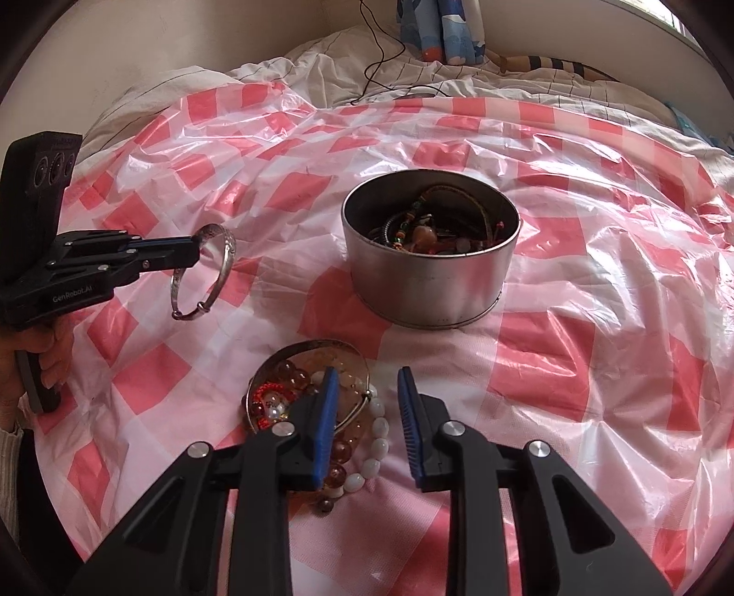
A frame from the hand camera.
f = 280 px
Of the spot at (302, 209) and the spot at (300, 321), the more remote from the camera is the spot at (302, 209).
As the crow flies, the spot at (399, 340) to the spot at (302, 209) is 15.6 cm.
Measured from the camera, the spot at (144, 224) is 23.8 cm away.
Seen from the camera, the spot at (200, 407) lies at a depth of 13.8 cm.
